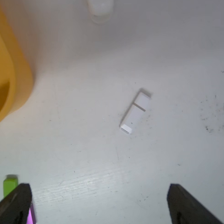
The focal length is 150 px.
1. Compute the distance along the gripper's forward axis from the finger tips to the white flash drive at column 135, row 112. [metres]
0.123 metres
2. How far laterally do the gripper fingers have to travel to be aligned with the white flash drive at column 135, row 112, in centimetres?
5.5 centimetres right
